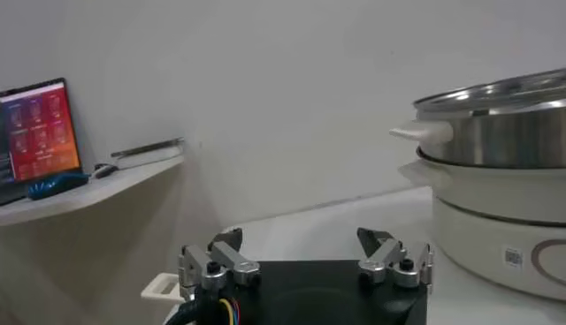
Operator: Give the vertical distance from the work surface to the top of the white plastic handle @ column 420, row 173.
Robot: 5.6 inches
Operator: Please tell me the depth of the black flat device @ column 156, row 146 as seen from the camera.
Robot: 26.3 inches
